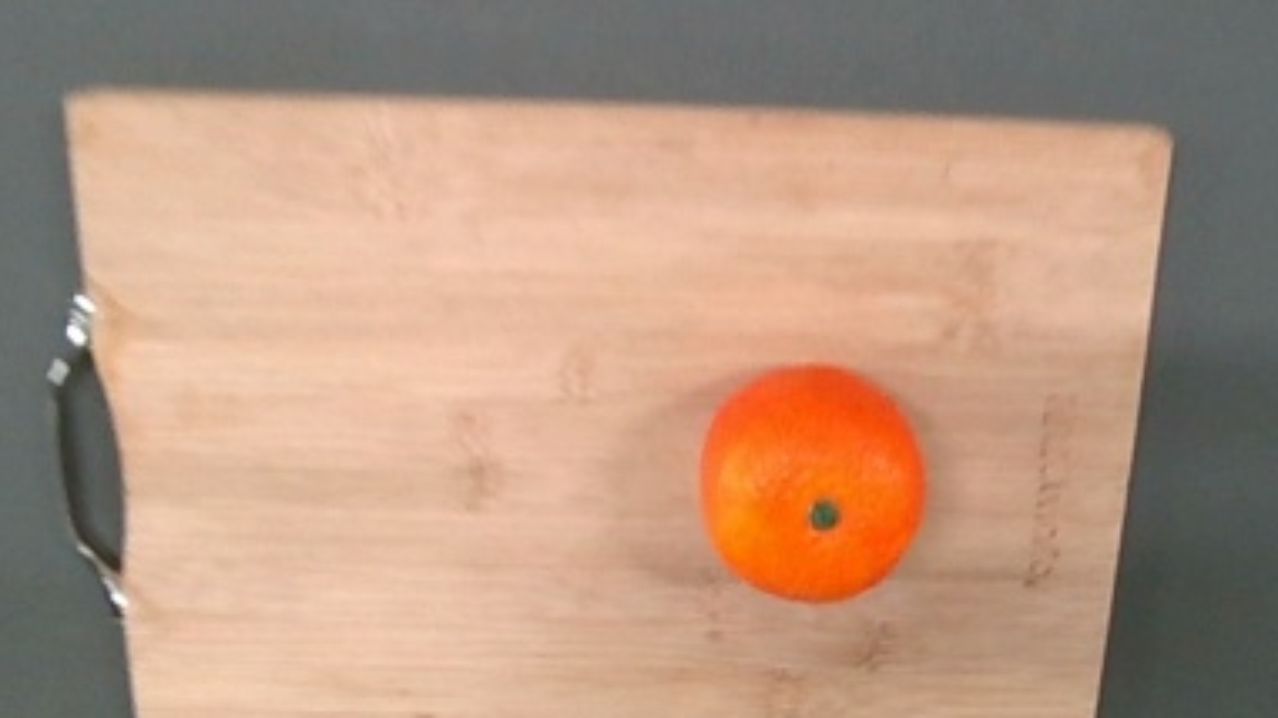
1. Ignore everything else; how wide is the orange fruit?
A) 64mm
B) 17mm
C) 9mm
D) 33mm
A
